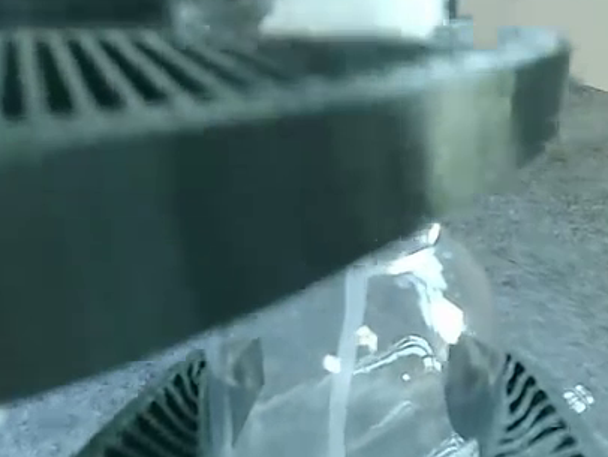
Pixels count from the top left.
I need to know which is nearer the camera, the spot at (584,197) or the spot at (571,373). spot at (571,373)
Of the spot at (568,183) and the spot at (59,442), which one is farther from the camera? spot at (568,183)
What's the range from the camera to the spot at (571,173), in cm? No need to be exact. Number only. 39
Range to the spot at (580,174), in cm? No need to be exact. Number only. 38
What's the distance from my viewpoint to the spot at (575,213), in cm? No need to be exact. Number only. 35
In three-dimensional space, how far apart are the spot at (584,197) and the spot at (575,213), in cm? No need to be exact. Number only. 2
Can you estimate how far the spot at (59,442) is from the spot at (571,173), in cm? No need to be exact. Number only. 30
